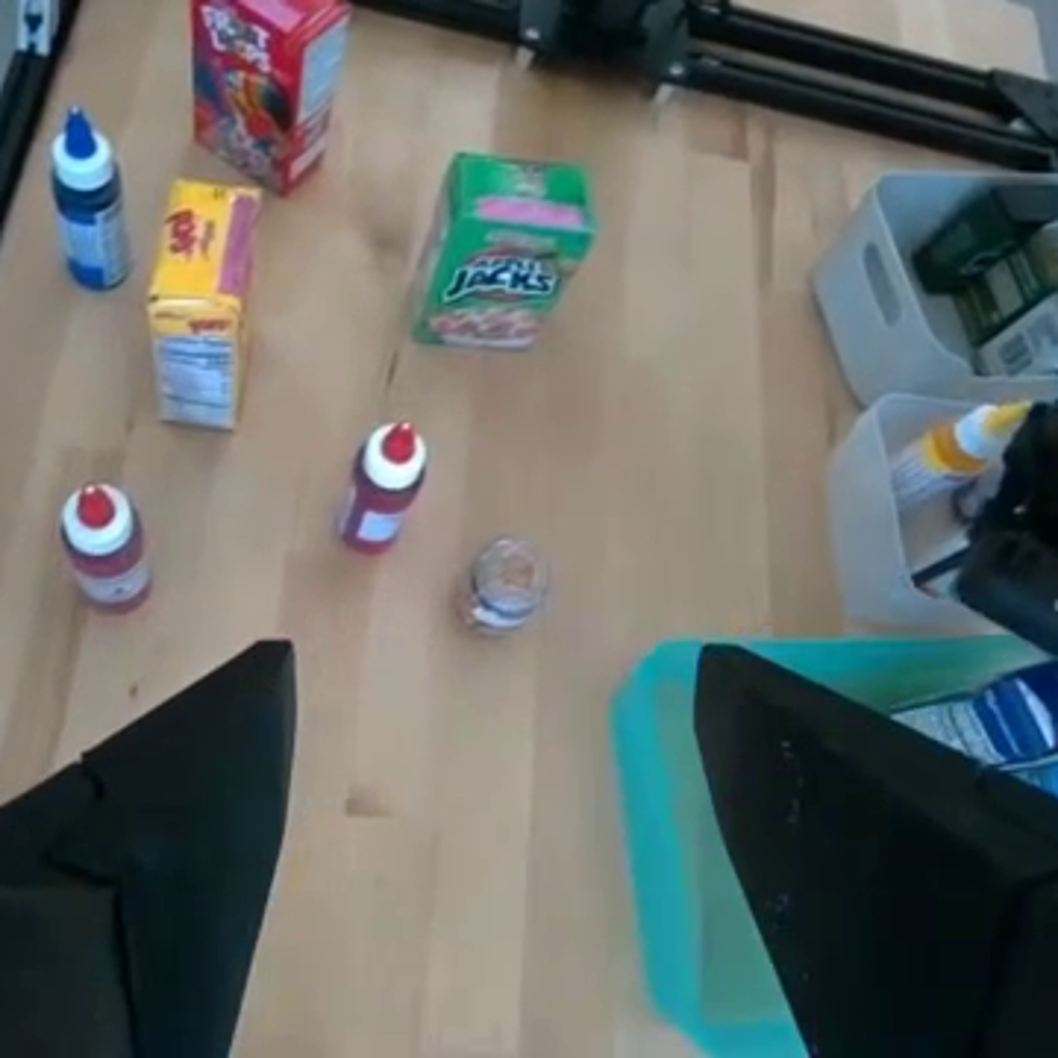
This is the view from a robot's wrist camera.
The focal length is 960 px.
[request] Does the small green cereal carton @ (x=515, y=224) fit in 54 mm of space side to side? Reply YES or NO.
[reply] NO
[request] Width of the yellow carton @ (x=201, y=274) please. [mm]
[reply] I'd put it at 41 mm.
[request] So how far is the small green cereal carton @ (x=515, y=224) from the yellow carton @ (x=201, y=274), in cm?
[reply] 15.9 cm
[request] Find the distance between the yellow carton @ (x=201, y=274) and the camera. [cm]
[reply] Looks like 42.0 cm.
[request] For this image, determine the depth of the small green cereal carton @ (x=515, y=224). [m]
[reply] Depth: 0.474 m.
